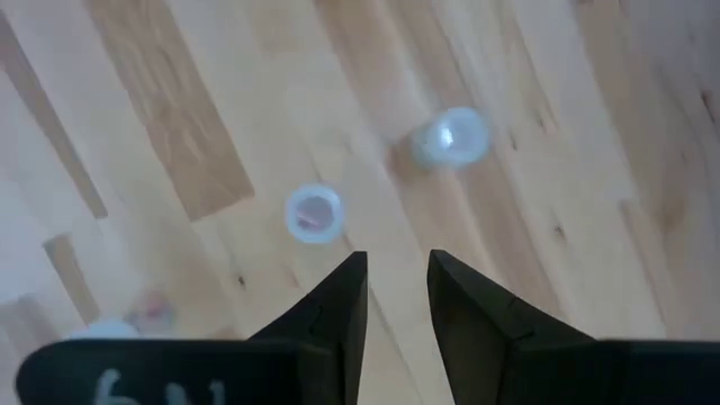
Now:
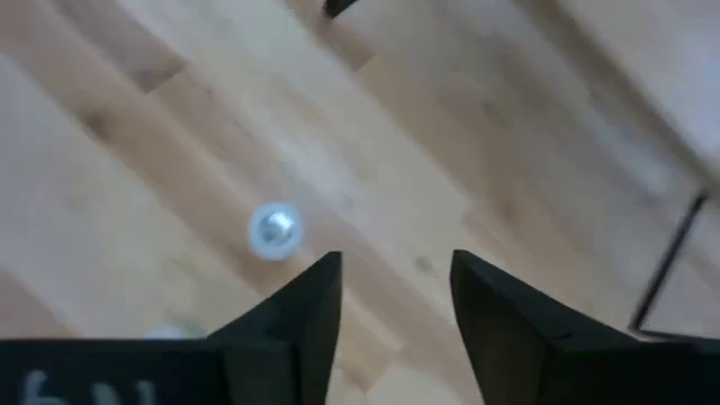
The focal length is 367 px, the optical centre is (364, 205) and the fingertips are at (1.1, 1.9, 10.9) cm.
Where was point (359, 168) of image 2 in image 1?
[538, 112]
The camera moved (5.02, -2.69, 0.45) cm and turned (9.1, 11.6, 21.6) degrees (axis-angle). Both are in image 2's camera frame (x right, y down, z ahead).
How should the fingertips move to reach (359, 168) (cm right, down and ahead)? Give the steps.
In image 1: (538, 112)
Lens distortion: small
With the camera's turn undone = (538, 112) rotated by (-9.1, -11.6, -21.6) degrees = (420, 136)
Parallax in x = 420 - 359 = 61 px
Pixels from centre = 420 - 364 = 56 px
Depth = (focal length * move right - pixels from centre * move ahead) / parallax = (367 * 5.02 - 56 * 0.45) / 61 = (1842.34 - 25.2) / 61 = 1817.14 / 61 = 29.8 cm
Right of the camera = (x - centre x) * depth / focal length = (359 - 364) * 29.8 / 367 = -0.4 cm
Down from the camera = (y - centre y) * depth / focal length = (168 - 205) * 29.8 / 367 = -3.0 cm
From the fingertips = (right, down, depth) - fingertips = (-0.4, -3.0, 29.8) - (1.1, 1.9, 10.9) = (-1.5, -4.9, 18.9) cm
Between the fingers? no
